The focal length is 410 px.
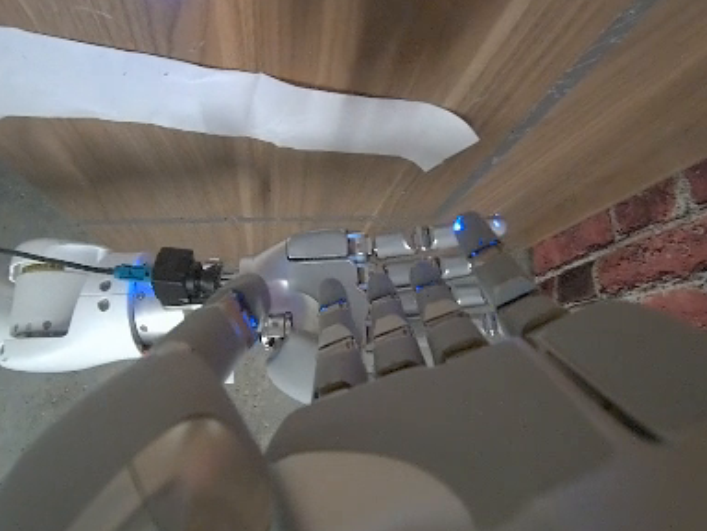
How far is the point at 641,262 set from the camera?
570 mm

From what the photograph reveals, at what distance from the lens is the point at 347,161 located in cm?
41.8

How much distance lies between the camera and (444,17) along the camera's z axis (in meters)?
0.259

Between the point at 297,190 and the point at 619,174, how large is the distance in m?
0.376

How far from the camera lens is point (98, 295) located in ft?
0.892

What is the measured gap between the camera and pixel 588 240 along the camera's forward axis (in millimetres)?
656

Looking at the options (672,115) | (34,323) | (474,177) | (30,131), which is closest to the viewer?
(34,323)

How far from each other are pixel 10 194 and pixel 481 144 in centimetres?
82.4

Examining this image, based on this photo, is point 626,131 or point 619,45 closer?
point 619,45

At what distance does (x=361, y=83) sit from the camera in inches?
12.17

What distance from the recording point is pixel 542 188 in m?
0.529

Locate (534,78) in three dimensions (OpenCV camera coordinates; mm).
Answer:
(136, -131, 325)

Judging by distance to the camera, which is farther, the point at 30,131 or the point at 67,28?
the point at 30,131

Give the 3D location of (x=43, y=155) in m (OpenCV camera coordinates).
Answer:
(-0.288, -0.093, 0.355)

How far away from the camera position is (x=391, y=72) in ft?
0.987

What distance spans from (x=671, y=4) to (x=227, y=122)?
0.310 metres

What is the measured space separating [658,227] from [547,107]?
0.295 m

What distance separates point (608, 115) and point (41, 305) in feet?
1.582

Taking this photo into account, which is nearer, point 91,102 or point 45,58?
point 45,58

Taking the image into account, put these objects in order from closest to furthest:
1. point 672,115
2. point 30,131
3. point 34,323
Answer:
point 34,323
point 30,131
point 672,115

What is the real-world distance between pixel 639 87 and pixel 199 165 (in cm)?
38.8

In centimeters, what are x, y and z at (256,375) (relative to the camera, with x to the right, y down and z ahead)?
(-17.5, 17.9, 71.7)

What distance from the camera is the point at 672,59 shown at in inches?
12.65
